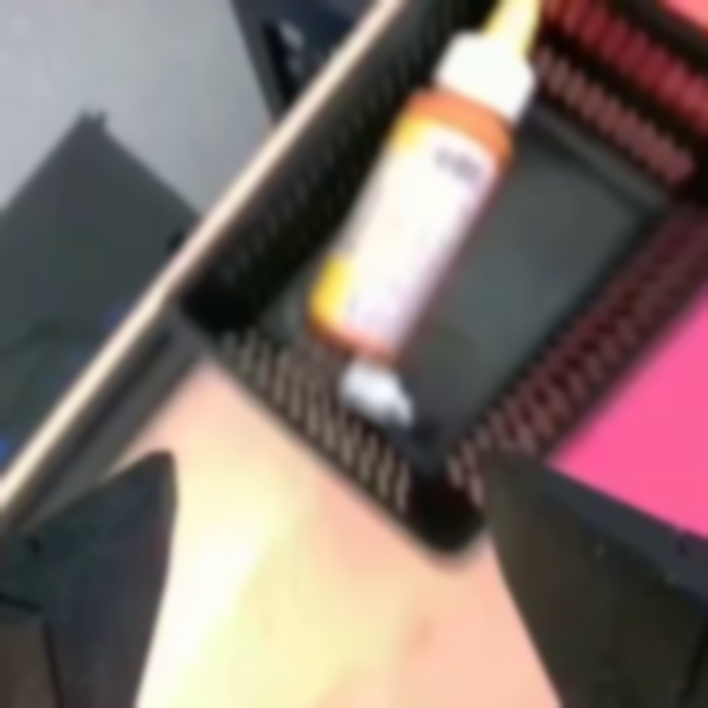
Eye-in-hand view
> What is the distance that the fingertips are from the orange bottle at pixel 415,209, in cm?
10.6 centimetres
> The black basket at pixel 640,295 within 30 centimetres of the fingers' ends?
yes
